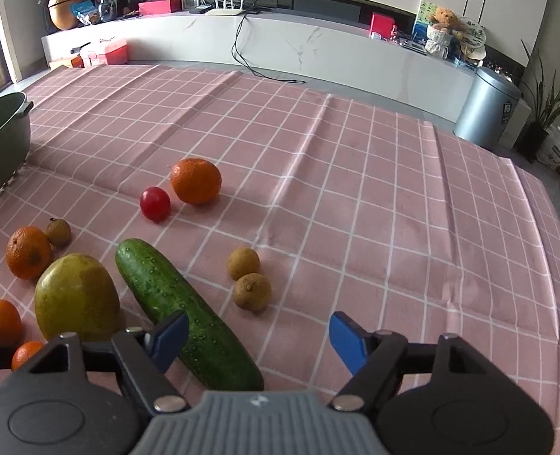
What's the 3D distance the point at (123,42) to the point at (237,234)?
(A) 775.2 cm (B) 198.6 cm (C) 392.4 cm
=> B
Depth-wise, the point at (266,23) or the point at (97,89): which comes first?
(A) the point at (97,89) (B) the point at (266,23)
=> A
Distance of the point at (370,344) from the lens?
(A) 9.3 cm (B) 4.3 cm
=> A
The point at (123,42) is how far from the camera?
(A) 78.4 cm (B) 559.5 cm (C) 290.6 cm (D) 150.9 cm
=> D
